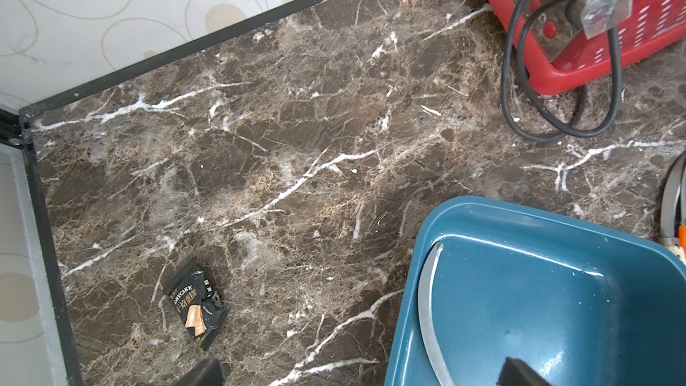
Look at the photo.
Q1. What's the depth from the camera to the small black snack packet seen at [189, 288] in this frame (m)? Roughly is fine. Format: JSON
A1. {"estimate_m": 0.30}

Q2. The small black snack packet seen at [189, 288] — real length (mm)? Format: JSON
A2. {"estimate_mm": 78}

